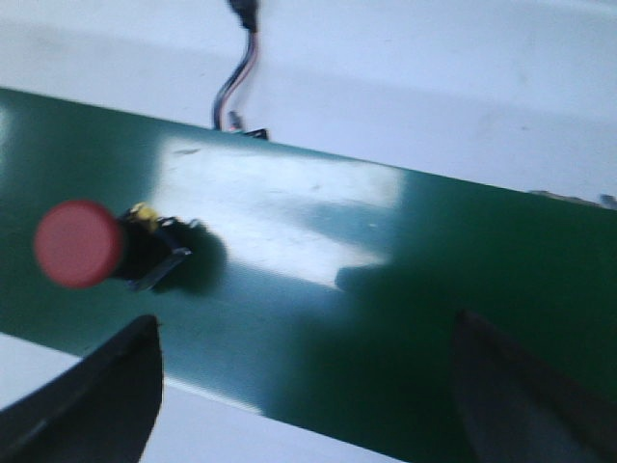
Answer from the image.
Input: Of point [397, 50] and point [179, 375], is the latter farther from the camera?
Output: no
Input: Quick one: depth of point [482, 124] (m)?
Output: approximately 0.320 m
Input: Distance, point [72, 394] to point [210, 135] (m)?
Output: approximately 0.208 m
